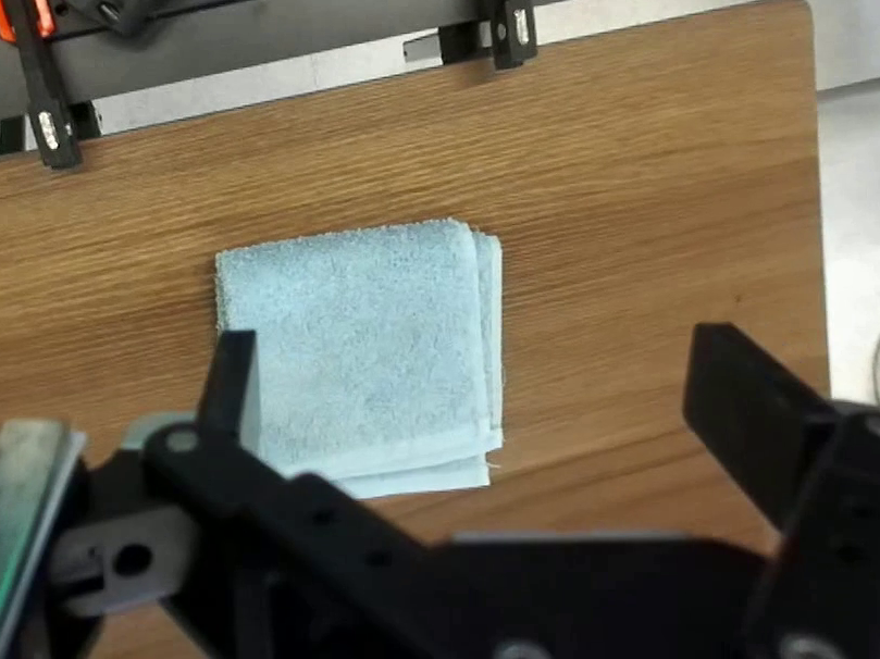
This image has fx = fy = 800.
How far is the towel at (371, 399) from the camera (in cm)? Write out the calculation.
Real size: about 18.1 cm
Edge pixels: (354, 229), (381, 496)
Apparent size = sqrt((381 - 354)^2 + (496 - 229)^2) = 268 px
Distance from the camera = focal length * real size / apparent size = 800 * 18.1 / 268 = 54.0 cm
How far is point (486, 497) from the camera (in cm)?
56.2
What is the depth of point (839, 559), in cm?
8.3
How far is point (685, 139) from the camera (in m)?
0.521
